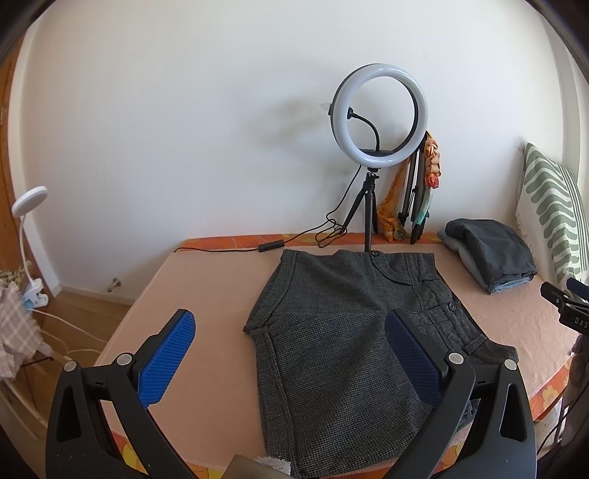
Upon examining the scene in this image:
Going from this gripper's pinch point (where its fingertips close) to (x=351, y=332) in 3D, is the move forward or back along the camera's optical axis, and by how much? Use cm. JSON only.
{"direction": "forward", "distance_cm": 16.4}

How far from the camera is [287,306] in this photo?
1.198ft

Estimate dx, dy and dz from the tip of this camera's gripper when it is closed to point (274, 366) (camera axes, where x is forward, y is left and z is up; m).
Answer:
(0.129, 0.022, -0.125)

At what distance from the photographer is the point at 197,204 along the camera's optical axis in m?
0.618

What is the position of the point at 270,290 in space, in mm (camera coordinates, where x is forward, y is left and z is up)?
(431, 43, -94)

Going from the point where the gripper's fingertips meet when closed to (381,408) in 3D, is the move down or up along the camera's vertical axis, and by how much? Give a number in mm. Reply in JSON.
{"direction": "down", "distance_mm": 157}

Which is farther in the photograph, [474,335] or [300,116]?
[300,116]

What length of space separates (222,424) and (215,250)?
46.0 cm

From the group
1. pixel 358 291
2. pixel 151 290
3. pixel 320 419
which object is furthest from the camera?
pixel 151 290

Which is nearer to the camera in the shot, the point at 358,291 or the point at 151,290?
the point at 358,291

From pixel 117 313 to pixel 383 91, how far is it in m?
1.340

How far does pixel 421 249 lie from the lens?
0.539 metres

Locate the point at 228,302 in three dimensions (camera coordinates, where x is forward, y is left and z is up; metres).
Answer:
(0.416, 0.124, -0.118)

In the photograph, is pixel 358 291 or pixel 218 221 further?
pixel 218 221

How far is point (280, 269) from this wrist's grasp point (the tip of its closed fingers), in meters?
0.362

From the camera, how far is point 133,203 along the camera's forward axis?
2.010ft

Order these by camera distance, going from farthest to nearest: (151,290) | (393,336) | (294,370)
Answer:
(151,290) > (294,370) > (393,336)

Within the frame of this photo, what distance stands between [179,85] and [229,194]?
34.9 centimetres

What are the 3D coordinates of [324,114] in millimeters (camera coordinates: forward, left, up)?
(491, -79, 312)

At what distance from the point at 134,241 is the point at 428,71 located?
1064 millimetres

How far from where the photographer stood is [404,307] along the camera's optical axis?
340 millimetres

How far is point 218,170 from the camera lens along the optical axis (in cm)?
57.0

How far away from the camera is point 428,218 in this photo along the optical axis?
0.599 metres

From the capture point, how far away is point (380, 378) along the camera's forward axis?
0.230 m

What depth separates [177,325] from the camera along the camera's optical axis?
88 millimetres

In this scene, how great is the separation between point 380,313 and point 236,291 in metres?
0.279

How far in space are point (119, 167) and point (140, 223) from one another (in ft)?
0.683
